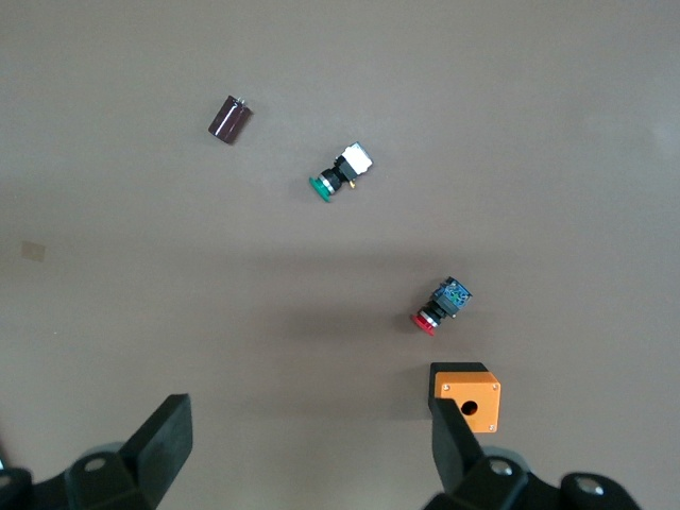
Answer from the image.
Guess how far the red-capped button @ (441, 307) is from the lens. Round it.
22 in from the camera.

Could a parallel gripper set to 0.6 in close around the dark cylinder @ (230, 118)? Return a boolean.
false

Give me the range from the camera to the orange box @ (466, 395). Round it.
Approximately 21 in.

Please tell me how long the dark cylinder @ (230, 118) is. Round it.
around 2 in

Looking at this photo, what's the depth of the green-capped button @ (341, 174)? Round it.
The green-capped button @ (341, 174) sits about 20 in away.

